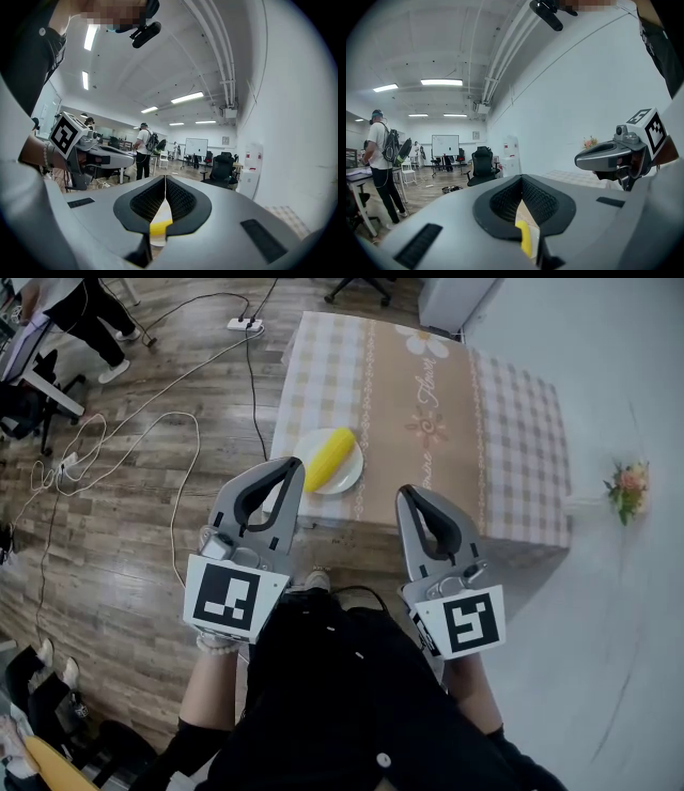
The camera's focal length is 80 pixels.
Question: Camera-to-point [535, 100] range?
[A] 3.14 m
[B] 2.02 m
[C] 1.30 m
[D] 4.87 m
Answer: [C]

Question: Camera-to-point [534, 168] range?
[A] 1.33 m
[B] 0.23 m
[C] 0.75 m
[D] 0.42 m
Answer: [A]

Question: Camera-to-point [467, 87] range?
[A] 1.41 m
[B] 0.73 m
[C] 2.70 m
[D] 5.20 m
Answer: [C]

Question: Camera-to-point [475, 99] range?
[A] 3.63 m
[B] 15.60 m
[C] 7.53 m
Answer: [A]

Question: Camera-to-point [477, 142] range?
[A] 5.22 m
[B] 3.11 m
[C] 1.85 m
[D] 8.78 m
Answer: [A]

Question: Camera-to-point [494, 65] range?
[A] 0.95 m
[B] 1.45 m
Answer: [B]

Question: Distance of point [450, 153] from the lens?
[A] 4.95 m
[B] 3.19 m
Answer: [B]

